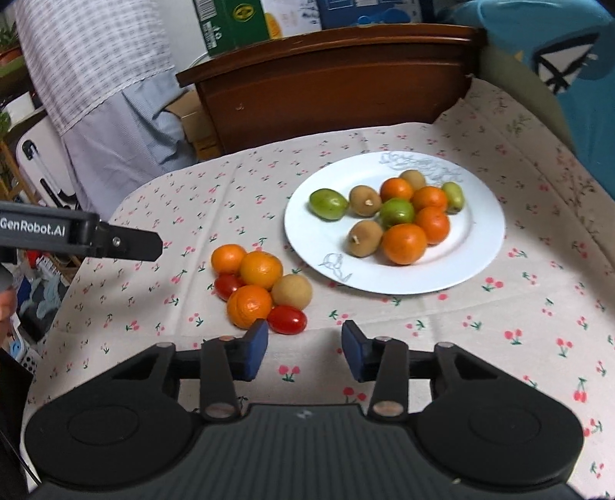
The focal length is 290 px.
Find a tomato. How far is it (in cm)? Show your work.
Pixel: (287, 319)
Edges: (284, 334), (290, 306)
Size in the image = √((290 - 284)² + (334 - 306)²) = 29 px
Actual size ≈ 1.9 cm
Depth = focal length × actual size / size in the image = 290 × 1.9 / 29 = 19.0 cm
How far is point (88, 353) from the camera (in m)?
0.213
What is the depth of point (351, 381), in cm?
15.9
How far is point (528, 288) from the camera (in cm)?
16.5
